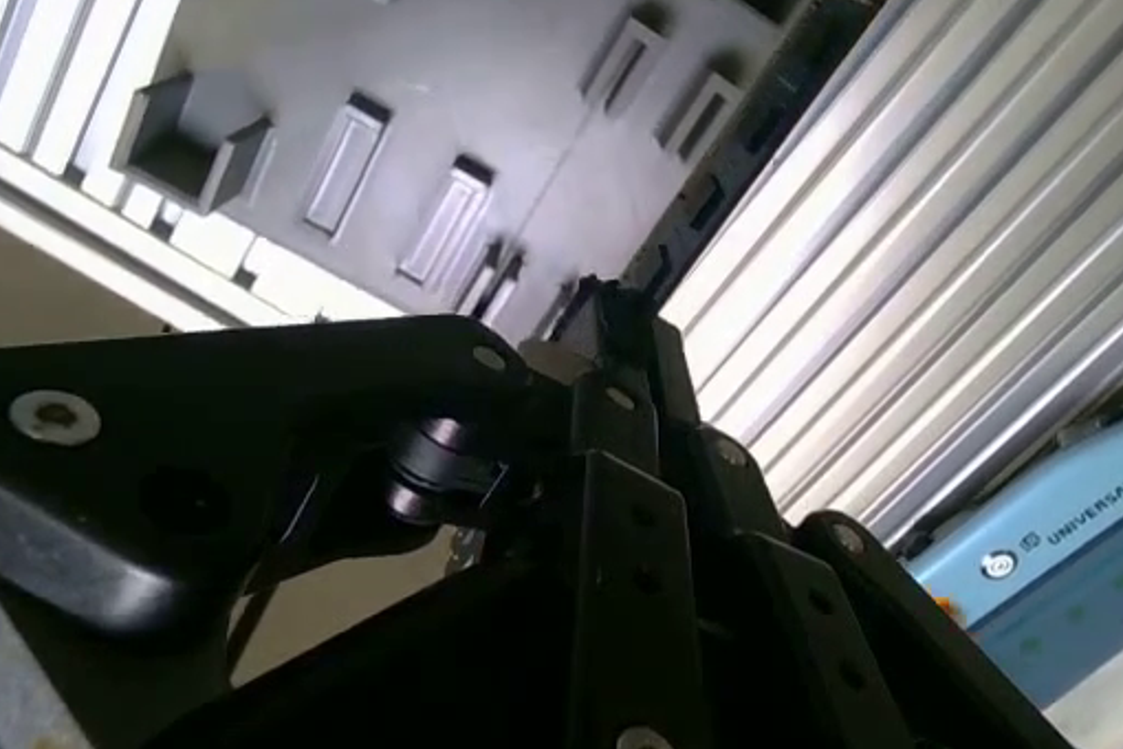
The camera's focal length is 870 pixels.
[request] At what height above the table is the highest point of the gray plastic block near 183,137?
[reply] 0.047 m
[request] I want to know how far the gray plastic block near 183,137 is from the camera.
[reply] 0.348 m
